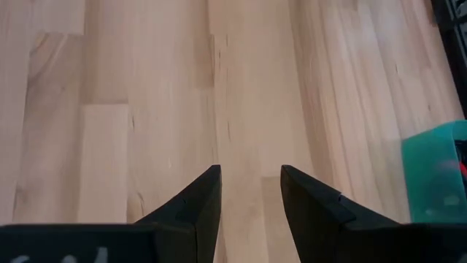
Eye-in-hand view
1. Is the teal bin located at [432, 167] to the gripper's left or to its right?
Right.
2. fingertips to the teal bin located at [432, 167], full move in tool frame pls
Right by 231 mm, down by 84 mm, forward by 157 mm.
